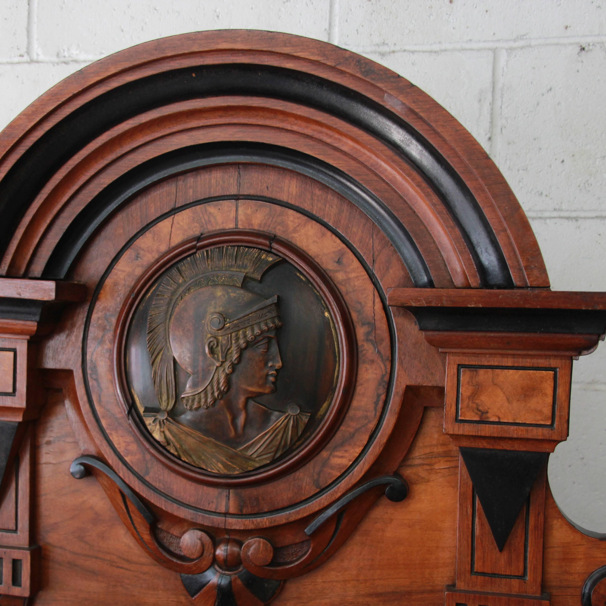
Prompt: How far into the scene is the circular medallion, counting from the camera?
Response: 108.1cm

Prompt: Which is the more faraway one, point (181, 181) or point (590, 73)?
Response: Point (590, 73)

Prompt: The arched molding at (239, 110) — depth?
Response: 109.3cm

